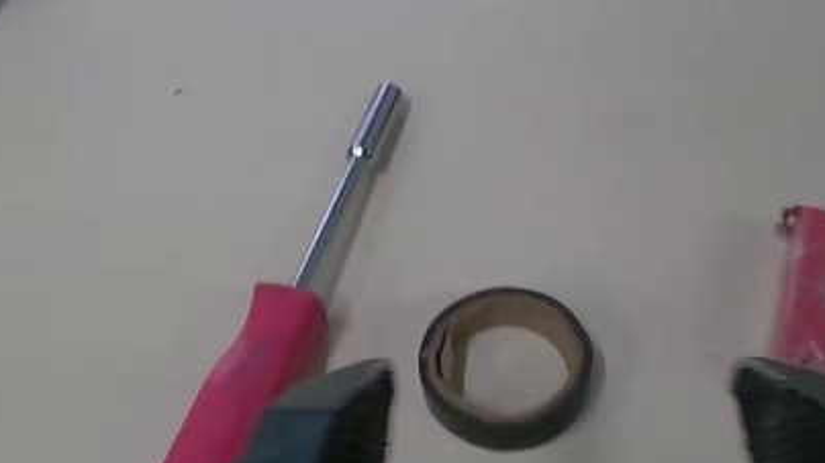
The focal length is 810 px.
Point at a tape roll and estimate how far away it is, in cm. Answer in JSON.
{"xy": [536, 313], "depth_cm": 21.0}
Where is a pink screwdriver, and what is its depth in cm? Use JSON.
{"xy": [276, 345], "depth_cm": 19.2}
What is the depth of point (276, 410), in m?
0.078
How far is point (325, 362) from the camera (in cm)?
20.6
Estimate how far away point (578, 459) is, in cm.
19.1
